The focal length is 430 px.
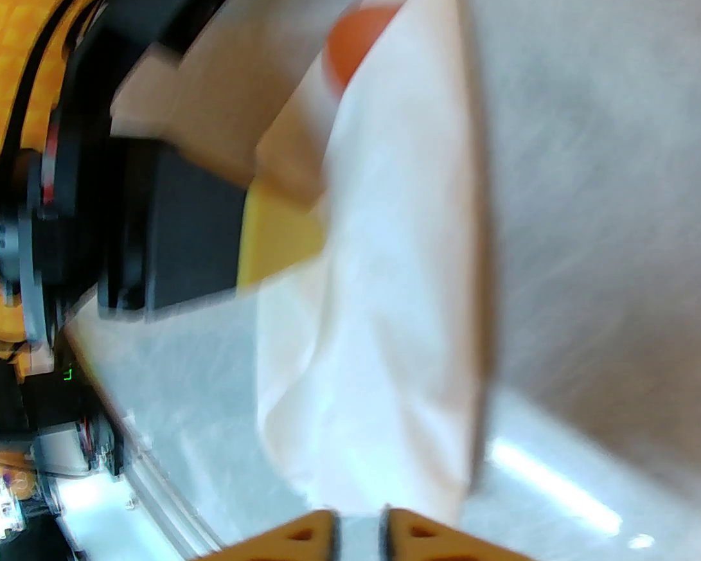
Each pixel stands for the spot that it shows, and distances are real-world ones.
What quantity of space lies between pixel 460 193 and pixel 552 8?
7.7 cm

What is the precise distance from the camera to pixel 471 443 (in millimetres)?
136

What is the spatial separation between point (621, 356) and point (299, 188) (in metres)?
0.14

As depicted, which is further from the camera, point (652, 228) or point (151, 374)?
point (151, 374)

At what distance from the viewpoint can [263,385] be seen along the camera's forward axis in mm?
184

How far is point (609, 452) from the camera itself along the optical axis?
10.7 cm

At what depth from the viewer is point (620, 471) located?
0.342 ft

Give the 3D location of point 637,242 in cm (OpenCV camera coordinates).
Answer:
(8.3, -1.2, 10.3)

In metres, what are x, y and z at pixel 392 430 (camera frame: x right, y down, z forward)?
(0.016, 0.054, 0.150)

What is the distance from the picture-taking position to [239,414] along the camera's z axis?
209mm

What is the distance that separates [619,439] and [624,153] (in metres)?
0.09

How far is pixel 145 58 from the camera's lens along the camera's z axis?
27.5cm

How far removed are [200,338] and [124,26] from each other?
16.7 centimetres

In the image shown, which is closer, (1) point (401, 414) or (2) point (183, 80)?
(1) point (401, 414)

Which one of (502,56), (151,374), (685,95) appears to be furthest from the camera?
(151,374)

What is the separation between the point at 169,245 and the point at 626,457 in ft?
0.53

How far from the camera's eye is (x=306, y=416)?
0.575 ft

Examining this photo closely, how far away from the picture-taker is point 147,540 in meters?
0.32

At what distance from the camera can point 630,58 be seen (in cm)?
9.8

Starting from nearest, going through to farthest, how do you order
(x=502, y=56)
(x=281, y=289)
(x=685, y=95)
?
(x=685, y=95), (x=502, y=56), (x=281, y=289)

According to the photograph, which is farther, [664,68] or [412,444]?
[412,444]

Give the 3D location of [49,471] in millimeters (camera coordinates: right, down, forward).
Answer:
(-579, 356, 600)
